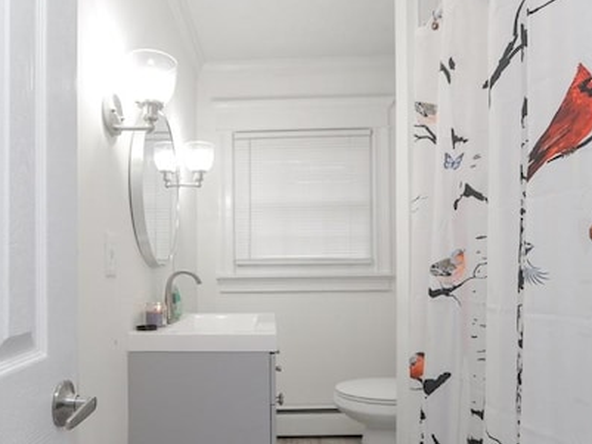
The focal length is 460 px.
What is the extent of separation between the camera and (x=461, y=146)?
1406 mm

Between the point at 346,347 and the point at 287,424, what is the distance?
2.11 ft

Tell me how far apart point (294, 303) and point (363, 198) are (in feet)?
2.82

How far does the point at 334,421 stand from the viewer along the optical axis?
303 cm

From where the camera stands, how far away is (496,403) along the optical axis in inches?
41.4

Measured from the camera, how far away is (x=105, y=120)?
1431mm

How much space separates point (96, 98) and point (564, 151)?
1.21 m

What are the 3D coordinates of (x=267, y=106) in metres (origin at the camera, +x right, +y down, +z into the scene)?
(-0.20, -0.79, 3.24)

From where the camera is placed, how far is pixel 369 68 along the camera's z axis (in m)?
3.28

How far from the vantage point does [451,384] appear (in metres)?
1.42

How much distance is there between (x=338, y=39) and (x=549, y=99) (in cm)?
229

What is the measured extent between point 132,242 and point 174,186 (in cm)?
56

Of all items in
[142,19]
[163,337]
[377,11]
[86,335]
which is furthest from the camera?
[377,11]

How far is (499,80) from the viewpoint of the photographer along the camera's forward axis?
3.55 feet

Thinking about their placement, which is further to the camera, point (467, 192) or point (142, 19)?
point (142, 19)

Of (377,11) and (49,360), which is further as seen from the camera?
(377,11)

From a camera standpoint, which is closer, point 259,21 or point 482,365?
point 482,365

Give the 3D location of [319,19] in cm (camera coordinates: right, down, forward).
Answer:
(12, -115, 277)

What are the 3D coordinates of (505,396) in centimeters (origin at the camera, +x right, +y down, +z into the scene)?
(45, 38, 103)

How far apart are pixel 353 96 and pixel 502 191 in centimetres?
232

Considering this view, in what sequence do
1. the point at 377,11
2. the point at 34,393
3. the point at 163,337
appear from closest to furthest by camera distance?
the point at 34,393
the point at 163,337
the point at 377,11

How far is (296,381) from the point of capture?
10.1ft

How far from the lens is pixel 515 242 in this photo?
3.39 ft
